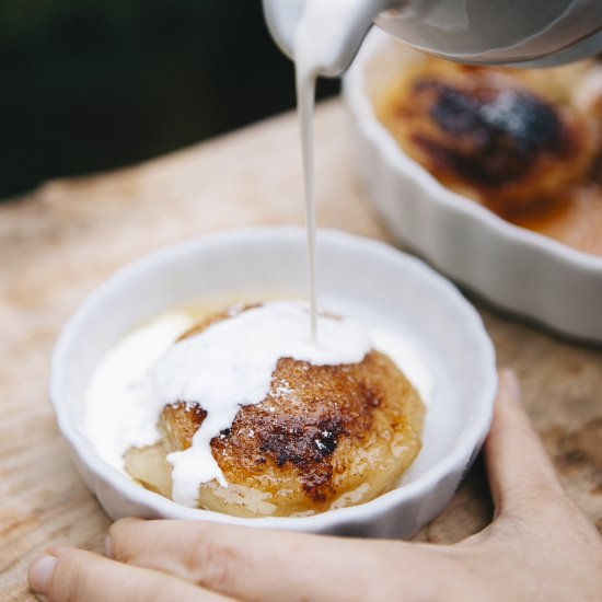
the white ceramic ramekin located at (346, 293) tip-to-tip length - 12 cm
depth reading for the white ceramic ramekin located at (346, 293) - 37 cm
